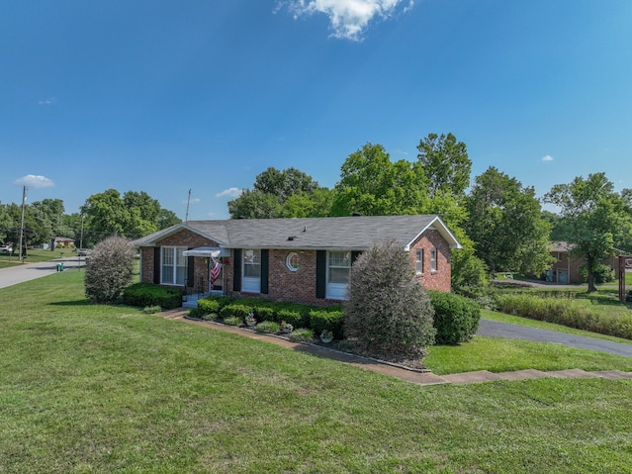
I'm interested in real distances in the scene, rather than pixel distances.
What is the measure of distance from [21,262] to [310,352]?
57.5 meters

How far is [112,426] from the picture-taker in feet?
16.6

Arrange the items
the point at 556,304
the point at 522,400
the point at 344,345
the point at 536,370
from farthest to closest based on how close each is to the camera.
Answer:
the point at 556,304, the point at 344,345, the point at 536,370, the point at 522,400

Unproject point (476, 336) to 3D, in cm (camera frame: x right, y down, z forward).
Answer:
(564, 352, 1227)

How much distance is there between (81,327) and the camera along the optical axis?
435 inches

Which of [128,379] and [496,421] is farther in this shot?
[128,379]

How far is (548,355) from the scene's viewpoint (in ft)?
31.9

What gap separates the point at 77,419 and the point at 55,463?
1.19 m

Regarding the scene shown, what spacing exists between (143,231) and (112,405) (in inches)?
2085

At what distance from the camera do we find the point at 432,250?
16.3 metres

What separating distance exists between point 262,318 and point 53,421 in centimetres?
761

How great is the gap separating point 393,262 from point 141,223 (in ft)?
174

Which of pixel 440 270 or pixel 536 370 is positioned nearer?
pixel 536 370

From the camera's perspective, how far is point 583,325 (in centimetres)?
1817

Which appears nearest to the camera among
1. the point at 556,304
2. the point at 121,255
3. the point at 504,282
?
the point at 121,255

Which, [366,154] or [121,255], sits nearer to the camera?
[121,255]

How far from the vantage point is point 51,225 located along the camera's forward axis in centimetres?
7512

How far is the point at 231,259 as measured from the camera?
52.3ft

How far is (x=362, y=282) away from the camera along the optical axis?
9642 millimetres

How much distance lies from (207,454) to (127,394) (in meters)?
2.68

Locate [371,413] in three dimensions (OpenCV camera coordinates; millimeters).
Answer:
(888, 2820, 5583)

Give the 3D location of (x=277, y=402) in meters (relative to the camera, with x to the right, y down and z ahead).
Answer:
(-0.66, 2.81, 5.94)

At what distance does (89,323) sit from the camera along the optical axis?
11.7 meters
